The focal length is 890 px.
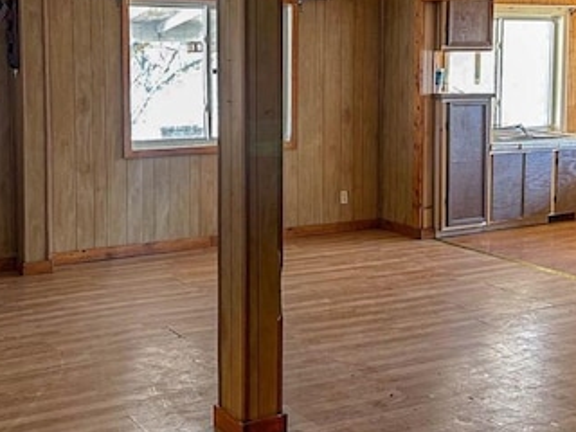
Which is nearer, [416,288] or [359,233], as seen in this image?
[416,288]

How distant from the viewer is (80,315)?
17.6 ft

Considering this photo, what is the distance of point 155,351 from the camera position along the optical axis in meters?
4.75

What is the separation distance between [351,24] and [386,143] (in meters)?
1.10

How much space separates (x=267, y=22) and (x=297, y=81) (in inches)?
161

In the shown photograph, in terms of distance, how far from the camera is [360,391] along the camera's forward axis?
14.0ft

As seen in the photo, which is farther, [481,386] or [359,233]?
[359,233]

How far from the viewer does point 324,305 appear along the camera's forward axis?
567 cm

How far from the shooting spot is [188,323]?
5257 mm

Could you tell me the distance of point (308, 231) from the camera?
772 centimetres

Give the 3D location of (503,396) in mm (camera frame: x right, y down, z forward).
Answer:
(985, 824, 4252)

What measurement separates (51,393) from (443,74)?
4.68 metres

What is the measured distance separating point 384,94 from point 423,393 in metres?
4.10

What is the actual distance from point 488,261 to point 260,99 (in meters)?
3.96

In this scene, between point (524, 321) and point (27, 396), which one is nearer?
point (27, 396)

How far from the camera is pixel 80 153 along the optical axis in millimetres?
6529

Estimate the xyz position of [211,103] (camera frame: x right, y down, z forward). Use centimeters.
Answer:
(-61, -90, 705)

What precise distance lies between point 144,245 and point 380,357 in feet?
9.02

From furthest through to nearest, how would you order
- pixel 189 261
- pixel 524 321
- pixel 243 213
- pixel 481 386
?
pixel 189 261 → pixel 524 321 → pixel 481 386 → pixel 243 213

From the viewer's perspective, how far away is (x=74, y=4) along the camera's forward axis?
6310 mm

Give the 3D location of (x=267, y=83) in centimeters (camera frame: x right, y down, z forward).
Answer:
(-8, -51, 342)

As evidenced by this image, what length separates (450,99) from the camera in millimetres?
7538

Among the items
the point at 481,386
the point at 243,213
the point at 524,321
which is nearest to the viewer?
the point at 243,213
